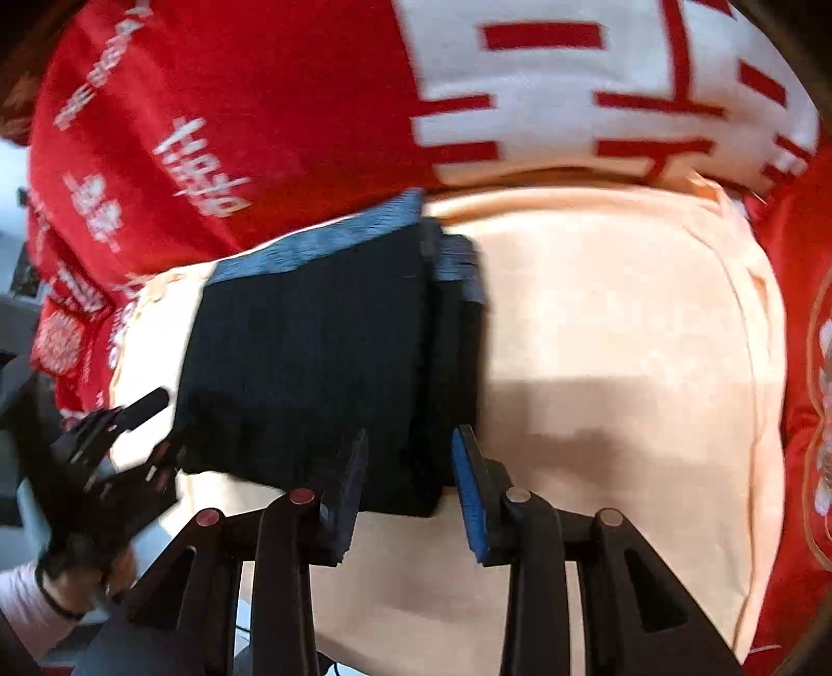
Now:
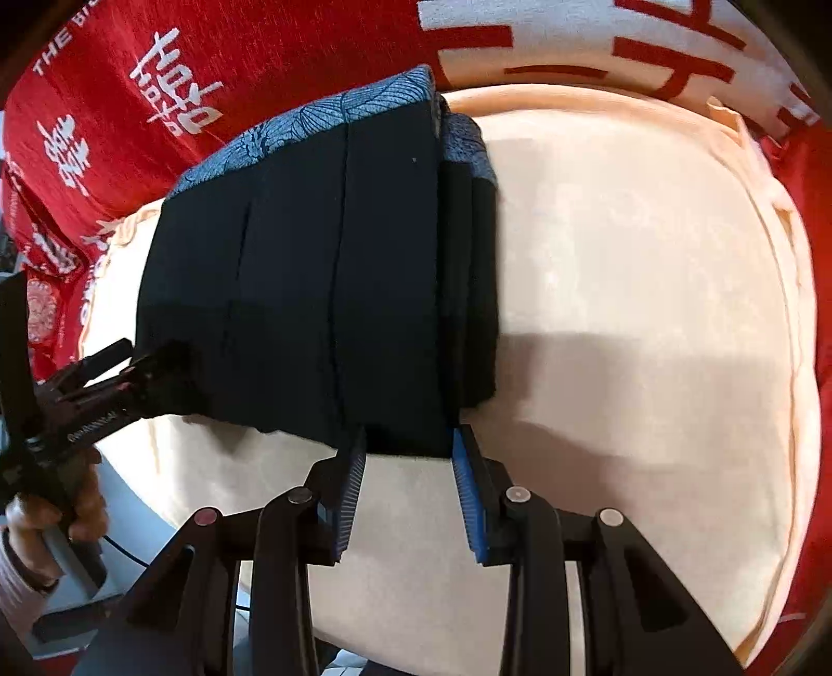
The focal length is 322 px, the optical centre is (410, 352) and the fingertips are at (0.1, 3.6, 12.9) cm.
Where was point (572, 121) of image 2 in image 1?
[558, 219]
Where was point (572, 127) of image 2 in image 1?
[557, 225]
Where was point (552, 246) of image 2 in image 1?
[531, 336]
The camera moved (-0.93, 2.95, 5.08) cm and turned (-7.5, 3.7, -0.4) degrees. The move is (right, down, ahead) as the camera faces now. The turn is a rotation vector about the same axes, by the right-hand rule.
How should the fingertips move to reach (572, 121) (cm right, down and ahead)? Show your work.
In image 1: (558, 219)
Lens distortion: too large to triangulate
Estimated depth ≈ 14.8 cm
Right of the camera ≈ 10.6 cm
Down from the camera ≈ -15.0 cm
Offset = (right, down, depth) − fingertips = (10.6, -15.0, 14.8) − (0.1, 3.6, 12.9) = (10.5, -18.6, 1.9) cm
Between the fingers? no
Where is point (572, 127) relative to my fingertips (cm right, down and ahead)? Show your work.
In image 1: (557, 225)
Lens distortion: too large to triangulate
Estimated depth ≈ 14.8 cm
Right of the camera ≈ 10.4 cm
Down from the camera ≈ -14.5 cm
Offset = (right, down, depth) − fingertips = (10.4, -14.5, 14.8) − (0.1, 3.6, 12.9) = (10.3, -18.1, 1.9) cm
Between the fingers? no
